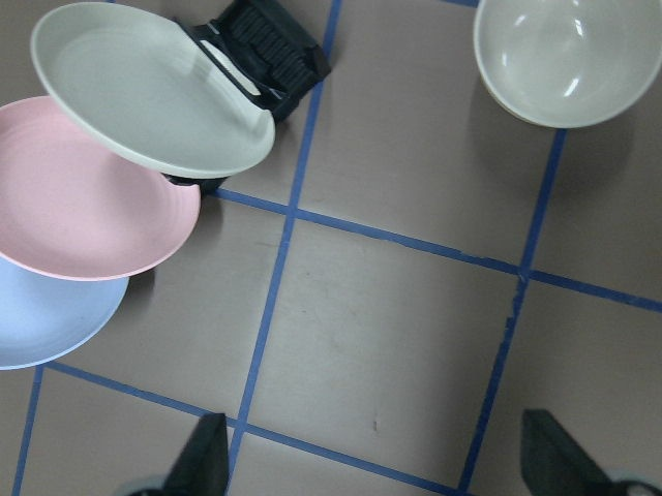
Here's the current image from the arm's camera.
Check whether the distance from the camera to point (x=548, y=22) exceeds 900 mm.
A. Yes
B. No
B.
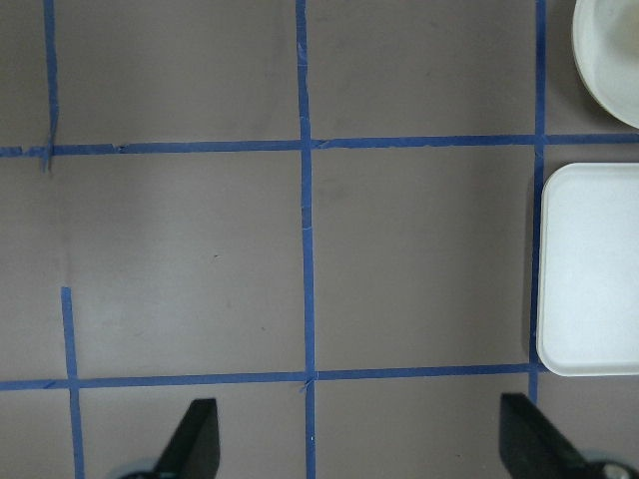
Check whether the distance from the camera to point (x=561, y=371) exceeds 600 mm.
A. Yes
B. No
B.
